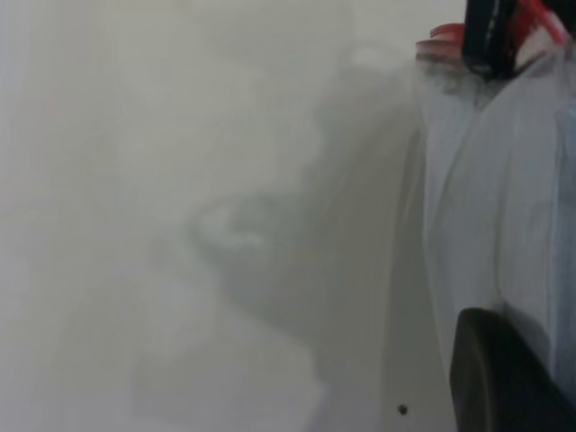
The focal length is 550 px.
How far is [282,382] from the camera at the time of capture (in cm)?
26.6

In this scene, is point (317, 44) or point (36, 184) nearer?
point (36, 184)

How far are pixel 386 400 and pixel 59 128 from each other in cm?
26.8

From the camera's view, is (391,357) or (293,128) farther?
(293,128)

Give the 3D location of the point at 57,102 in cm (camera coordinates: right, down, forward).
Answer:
(-16.3, -8.3, 38.2)

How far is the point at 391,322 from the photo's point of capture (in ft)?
0.944

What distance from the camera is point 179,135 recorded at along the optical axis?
367 mm

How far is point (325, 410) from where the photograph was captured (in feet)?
0.847

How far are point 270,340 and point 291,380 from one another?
2.3cm

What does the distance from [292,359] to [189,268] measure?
7.7cm

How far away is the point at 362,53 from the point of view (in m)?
0.427

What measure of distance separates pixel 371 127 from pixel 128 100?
0.169 m

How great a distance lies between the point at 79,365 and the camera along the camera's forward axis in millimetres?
268

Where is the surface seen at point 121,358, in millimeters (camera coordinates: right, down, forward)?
(-85, 67, 271)

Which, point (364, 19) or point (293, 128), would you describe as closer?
point (293, 128)

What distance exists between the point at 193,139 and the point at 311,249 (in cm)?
11.6

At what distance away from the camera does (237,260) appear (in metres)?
0.308

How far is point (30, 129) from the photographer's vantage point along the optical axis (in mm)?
365

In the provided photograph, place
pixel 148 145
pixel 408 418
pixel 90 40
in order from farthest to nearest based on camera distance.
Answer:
pixel 90 40
pixel 148 145
pixel 408 418

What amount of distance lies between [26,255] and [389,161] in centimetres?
22.2

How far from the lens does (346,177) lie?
0.348 m

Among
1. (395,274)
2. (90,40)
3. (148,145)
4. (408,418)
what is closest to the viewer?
(408,418)

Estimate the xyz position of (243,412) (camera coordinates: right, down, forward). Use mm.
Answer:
(-23, 88, 257)
